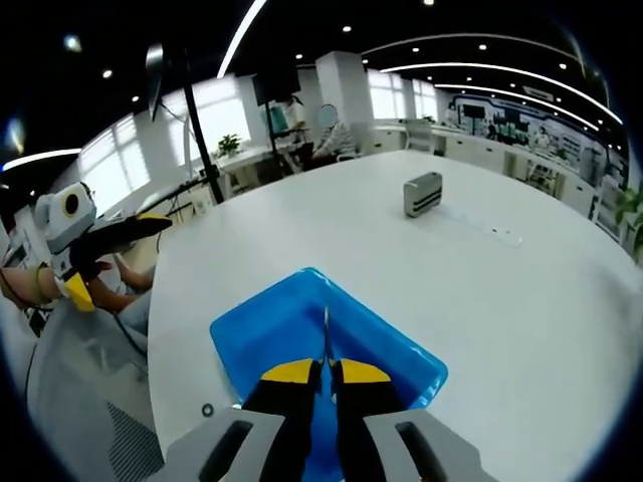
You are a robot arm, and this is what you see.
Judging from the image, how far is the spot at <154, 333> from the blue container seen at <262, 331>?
Roughly 19.3 cm in a straight line.
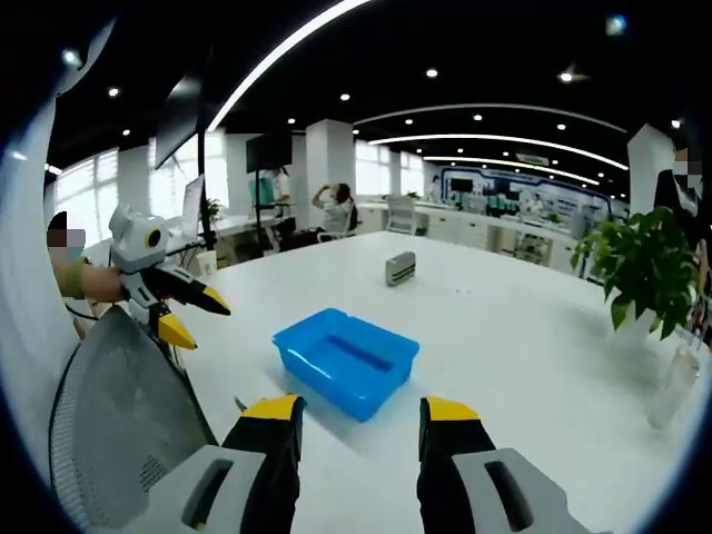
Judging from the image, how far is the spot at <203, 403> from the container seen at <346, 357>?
Roughly 22.2 cm in a straight line.
